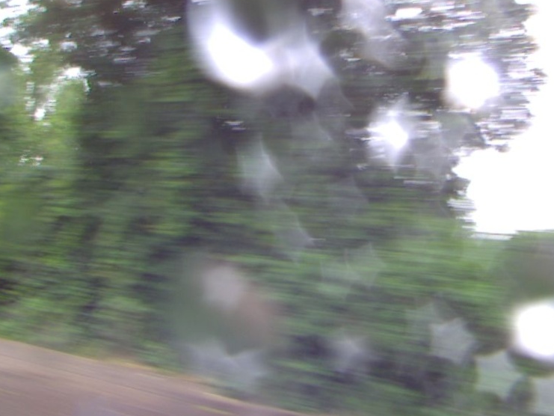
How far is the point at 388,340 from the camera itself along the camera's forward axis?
8.08m

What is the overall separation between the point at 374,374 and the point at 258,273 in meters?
1.98

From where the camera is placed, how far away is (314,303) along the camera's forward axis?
8.72 metres

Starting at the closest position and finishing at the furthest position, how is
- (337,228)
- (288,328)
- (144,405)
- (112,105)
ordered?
1. (144,405)
2. (288,328)
3. (337,228)
4. (112,105)

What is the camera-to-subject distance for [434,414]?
8.19m

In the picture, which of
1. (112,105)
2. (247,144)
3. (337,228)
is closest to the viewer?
(337,228)

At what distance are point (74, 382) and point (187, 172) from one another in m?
3.26

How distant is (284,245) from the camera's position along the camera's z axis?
32.4ft

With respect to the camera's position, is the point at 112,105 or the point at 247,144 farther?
the point at 112,105

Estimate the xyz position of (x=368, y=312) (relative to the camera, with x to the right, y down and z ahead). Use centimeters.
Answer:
(107, 117, 849)

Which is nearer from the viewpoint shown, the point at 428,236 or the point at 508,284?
the point at 508,284

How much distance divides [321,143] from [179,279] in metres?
2.87

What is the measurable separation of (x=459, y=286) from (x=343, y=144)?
272 centimetres

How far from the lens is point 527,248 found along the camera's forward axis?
8.49 metres

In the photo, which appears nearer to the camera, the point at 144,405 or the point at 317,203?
the point at 144,405

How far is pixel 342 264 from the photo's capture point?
30.0 feet

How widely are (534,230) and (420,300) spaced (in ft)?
5.65

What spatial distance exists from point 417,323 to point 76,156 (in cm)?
675

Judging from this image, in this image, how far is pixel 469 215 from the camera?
10.6m

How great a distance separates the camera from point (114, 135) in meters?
11.3

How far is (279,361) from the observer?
8.57 m

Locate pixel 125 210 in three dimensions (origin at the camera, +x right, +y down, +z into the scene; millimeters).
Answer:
(-2291, 58, 11352)

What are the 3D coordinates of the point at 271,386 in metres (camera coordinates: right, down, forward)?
(-0.06, 2.10, 8.85)
